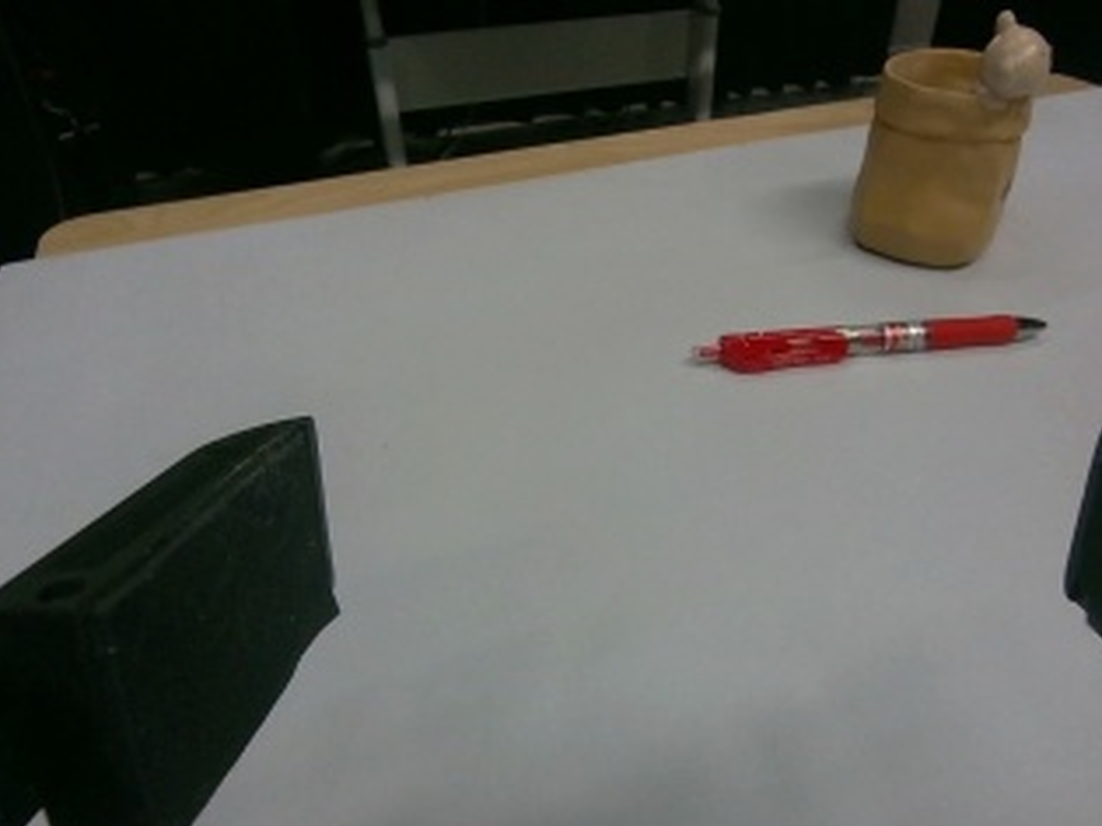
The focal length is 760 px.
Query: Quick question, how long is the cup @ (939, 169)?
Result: roughly 4.1in
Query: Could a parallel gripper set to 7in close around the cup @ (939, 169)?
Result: yep
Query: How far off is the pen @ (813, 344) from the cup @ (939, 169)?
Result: roughly 4.5in
